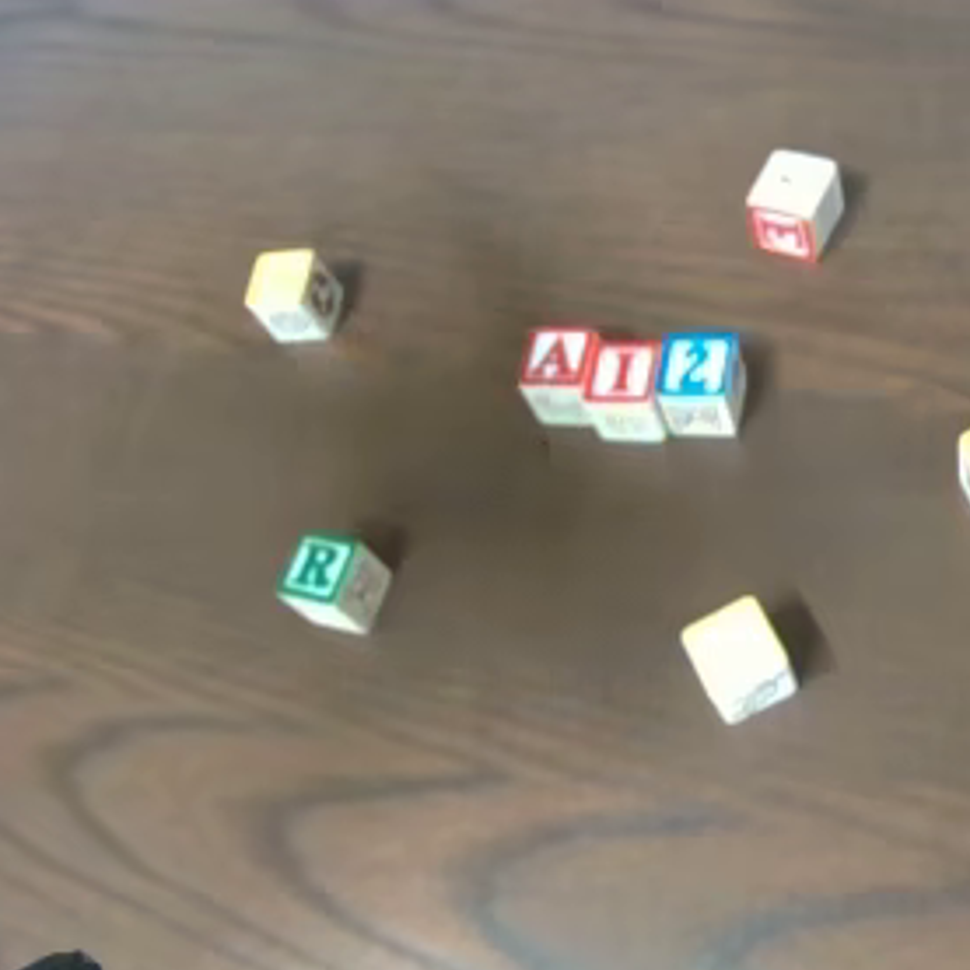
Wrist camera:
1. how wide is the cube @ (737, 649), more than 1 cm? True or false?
true
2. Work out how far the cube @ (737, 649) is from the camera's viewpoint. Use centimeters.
40.4 cm
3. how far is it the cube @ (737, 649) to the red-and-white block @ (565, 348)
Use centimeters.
15.8 cm
